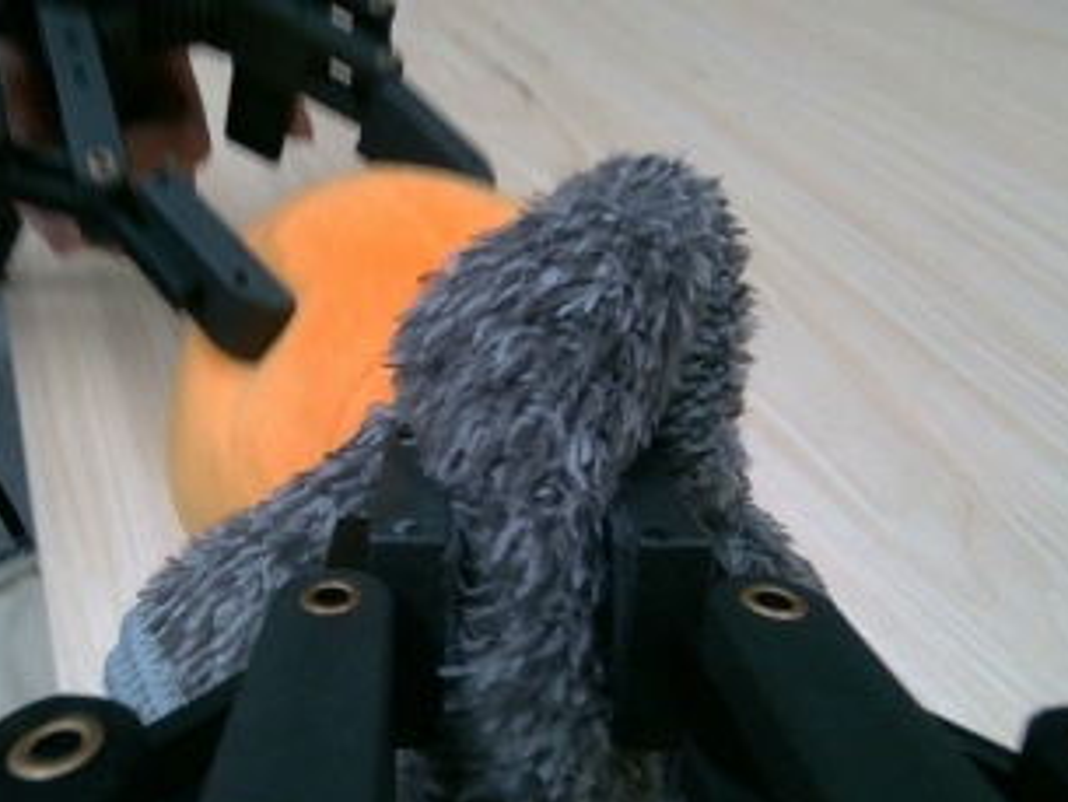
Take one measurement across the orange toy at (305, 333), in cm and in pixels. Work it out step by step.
True span ≈ 8.8 cm
Edges: (182, 515), (416, 170)
Span in the image = √((416 - 182)² + (515 - 170)²) = 417 px
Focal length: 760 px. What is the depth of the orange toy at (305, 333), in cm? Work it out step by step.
Distance = focal length × true span / span in the image = 760 × 8.8 / 417 = 16.0 cm
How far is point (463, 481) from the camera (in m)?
0.080
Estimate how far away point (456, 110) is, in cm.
38.1
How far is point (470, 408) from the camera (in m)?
0.081
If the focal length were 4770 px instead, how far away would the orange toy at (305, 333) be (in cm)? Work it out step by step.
Distance = focal length × true span / span in the image = 4770 × 8.8 / 417 = 100.7 cm
